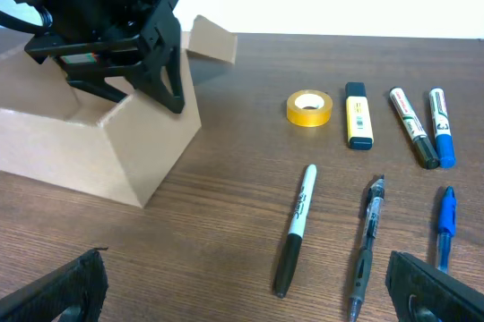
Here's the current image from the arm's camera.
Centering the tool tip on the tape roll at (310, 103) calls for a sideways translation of 7 cm to the right.
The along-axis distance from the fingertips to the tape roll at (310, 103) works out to 29 cm.
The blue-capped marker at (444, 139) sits 30 cm from the gripper's fingertips.
